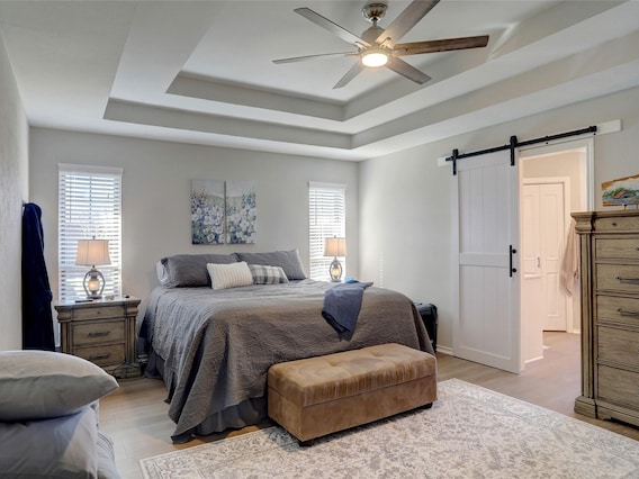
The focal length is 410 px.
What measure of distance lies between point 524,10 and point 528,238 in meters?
3.95

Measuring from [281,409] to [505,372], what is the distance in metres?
2.50

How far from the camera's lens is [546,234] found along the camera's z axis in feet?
19.9

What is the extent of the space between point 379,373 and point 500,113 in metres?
2.65

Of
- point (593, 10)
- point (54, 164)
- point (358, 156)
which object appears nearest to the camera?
point (593, 10)

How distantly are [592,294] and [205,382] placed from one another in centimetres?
284

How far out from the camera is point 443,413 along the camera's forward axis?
304 cm

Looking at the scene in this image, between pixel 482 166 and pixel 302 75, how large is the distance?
211 centimetres

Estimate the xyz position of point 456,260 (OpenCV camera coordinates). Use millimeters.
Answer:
(1537, 236, 4661)

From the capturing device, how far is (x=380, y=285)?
5718mm

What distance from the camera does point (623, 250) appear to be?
2913 mm

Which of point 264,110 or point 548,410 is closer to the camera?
point 548,410

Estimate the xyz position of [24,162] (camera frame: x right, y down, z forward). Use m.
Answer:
(-2.48, -0.65, 3.34)

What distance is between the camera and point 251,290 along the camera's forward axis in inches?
152

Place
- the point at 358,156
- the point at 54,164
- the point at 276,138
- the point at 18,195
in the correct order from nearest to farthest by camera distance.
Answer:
the point at 18,195 → the point at 54,164 → the point at 276,138 → the point at 358,156

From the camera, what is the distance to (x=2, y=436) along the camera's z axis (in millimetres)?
871

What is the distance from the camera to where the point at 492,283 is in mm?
4283

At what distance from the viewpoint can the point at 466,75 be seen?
3335 millimetres

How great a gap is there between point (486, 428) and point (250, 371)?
164cm

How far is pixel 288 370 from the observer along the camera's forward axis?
2699 mm

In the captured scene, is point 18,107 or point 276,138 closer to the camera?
point 18,107

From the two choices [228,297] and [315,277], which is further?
[315,277]

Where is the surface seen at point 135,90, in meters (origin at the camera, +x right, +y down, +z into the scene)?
(-1.61, -1.30, 3.52)
